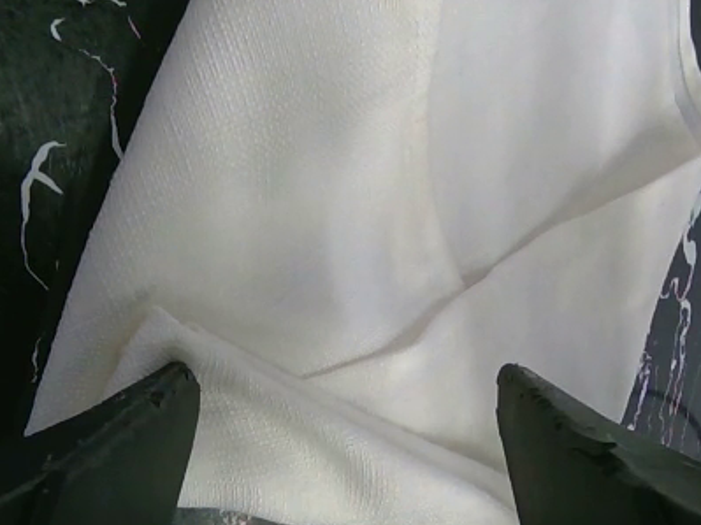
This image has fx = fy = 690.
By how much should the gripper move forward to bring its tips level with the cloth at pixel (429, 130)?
~77 millimetres
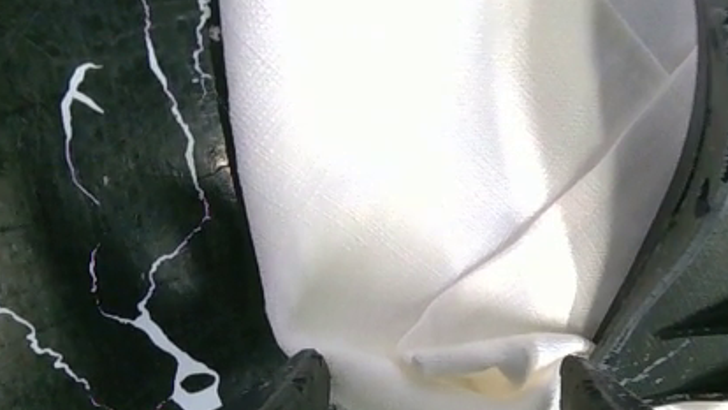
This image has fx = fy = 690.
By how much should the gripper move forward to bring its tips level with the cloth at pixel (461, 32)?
~71 millimetres
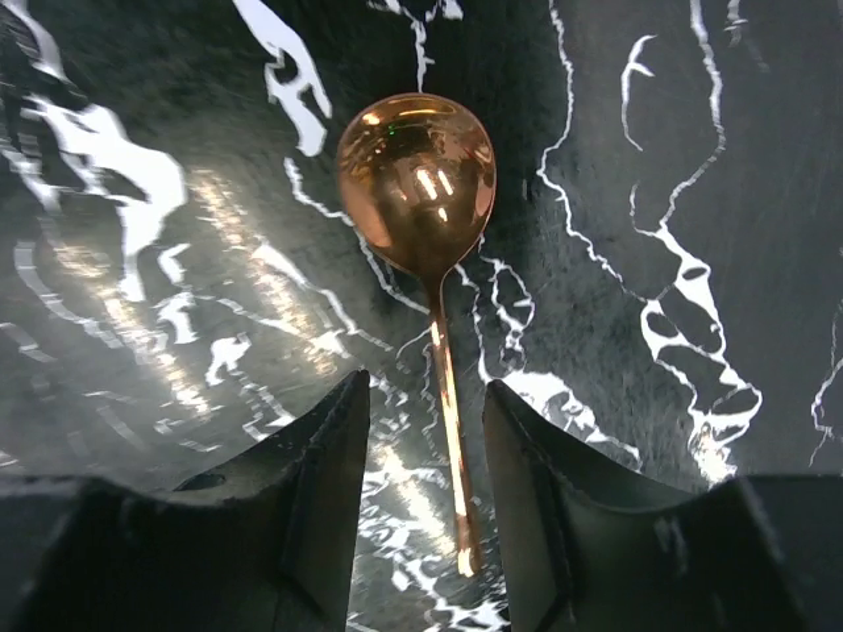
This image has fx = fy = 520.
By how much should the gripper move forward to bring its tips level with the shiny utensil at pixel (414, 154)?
~29 millimetres
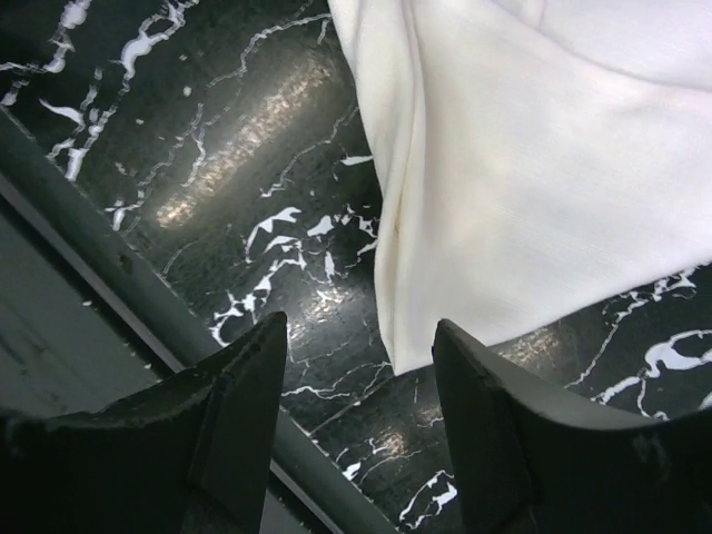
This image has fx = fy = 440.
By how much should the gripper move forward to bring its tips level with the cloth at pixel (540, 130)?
~90 millimetres
